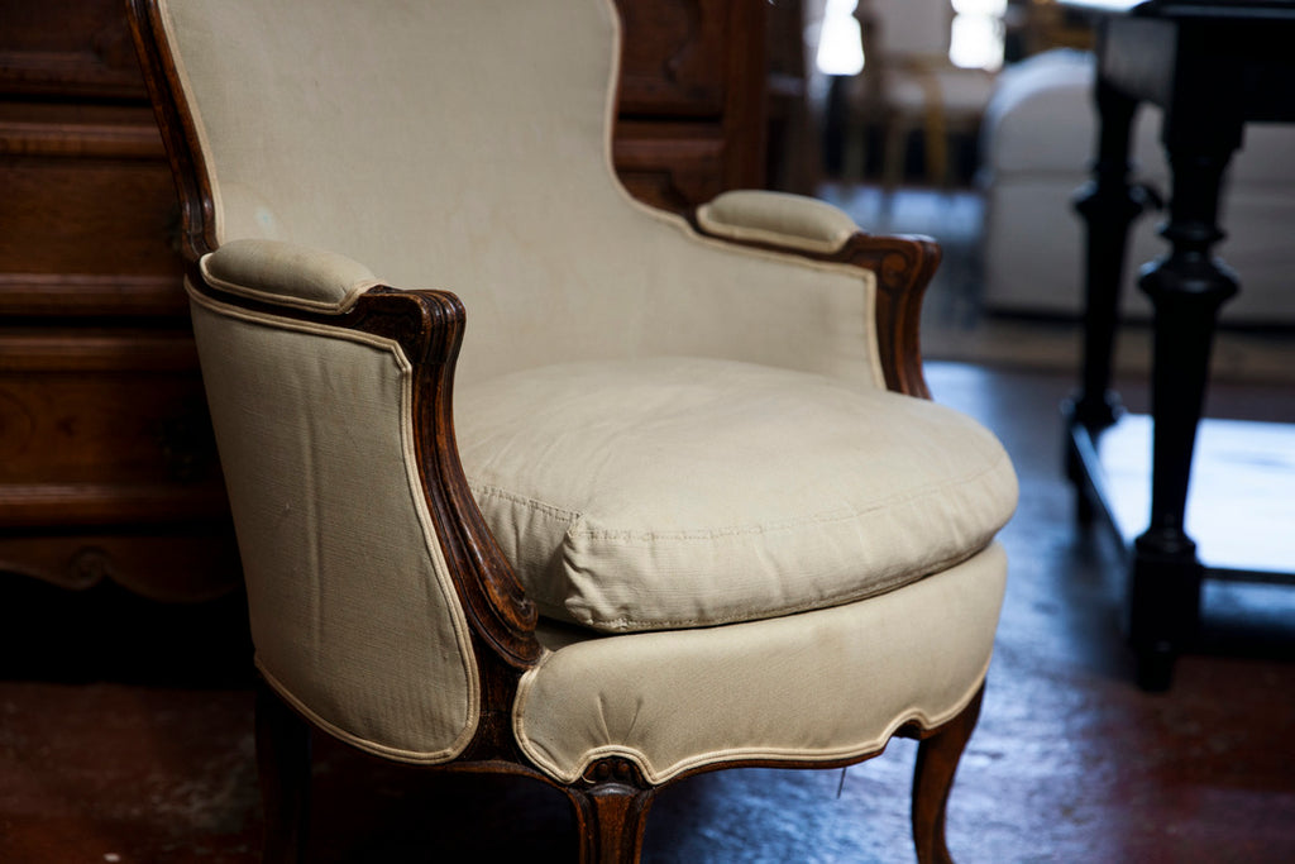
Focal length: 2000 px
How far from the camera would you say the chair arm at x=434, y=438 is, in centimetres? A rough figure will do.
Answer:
173 centimetres.
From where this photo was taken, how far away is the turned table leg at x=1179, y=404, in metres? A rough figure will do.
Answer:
2.59 metres.
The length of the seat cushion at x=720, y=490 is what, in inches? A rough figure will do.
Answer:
20 inches.
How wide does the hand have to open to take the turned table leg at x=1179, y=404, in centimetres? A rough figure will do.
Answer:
7 centimetres.
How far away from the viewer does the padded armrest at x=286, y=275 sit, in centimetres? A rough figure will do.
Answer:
178 centimetres.
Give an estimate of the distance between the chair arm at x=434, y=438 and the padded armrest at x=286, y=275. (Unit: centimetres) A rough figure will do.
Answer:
20 centimetres.
